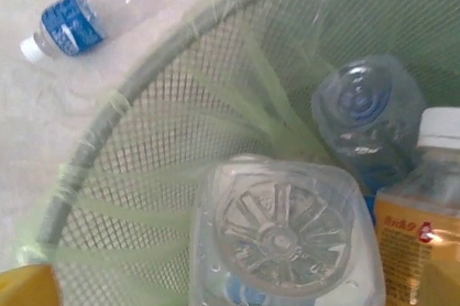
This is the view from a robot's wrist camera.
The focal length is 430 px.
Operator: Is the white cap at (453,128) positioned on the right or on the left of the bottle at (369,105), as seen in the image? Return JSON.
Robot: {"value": "right"}
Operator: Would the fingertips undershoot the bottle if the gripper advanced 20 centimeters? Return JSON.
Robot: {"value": false}
